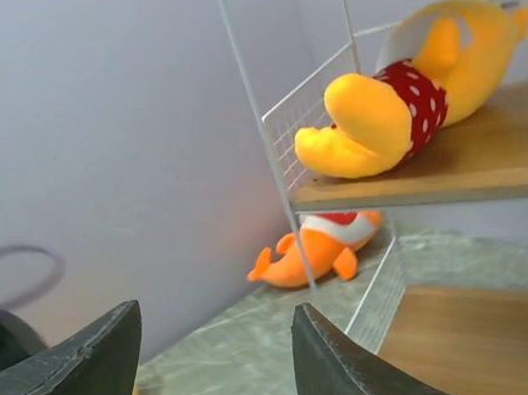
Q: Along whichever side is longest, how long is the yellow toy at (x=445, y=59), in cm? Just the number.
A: 18.6
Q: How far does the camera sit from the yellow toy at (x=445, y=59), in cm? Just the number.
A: 33.6
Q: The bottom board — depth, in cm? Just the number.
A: 47.9
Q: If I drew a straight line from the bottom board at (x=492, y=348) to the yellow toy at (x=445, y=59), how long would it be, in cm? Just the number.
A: 29.5
